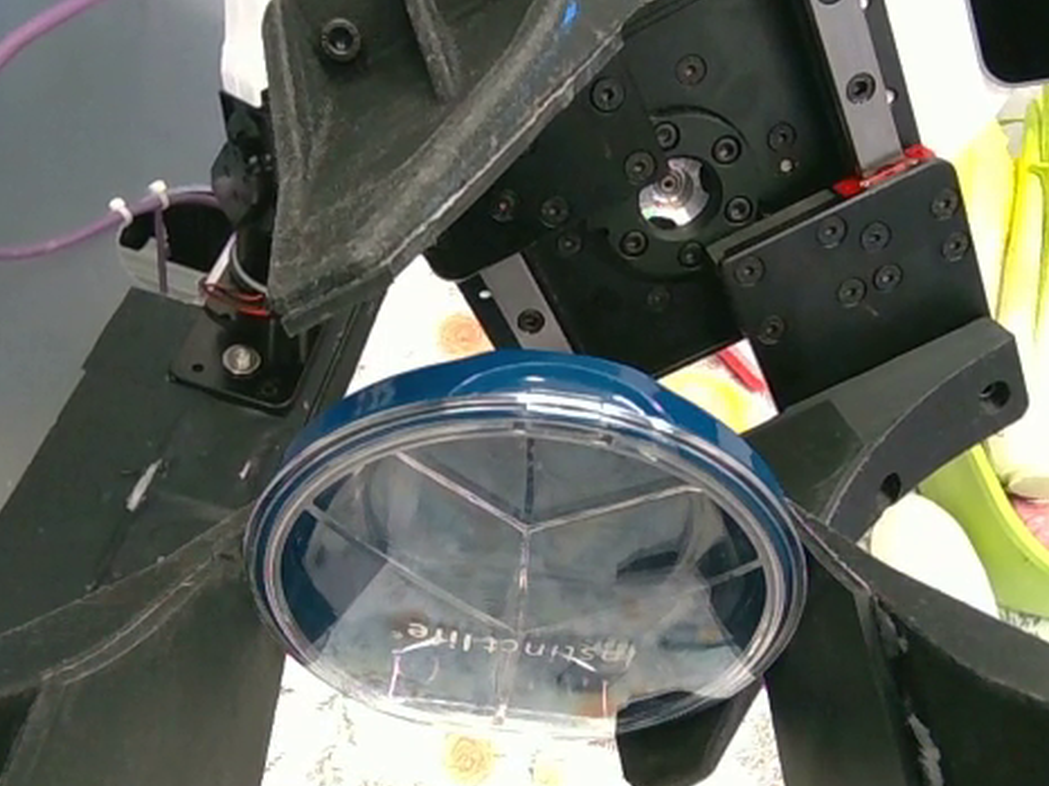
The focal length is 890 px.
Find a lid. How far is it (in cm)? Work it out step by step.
Pixel: (525, 555)
Edge pixels: (257, 506), (804, 579)
Apparent size = √((804 - 257)² + (579 - 506)²) = 552 px
Actual size ≈ 6.8 cm
Depth = focal length × actual size / apparent size = 890 × 6.8 / 552 = 11.0 cm
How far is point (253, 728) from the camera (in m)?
0.119
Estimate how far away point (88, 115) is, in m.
0.585
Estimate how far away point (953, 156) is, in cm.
58.4
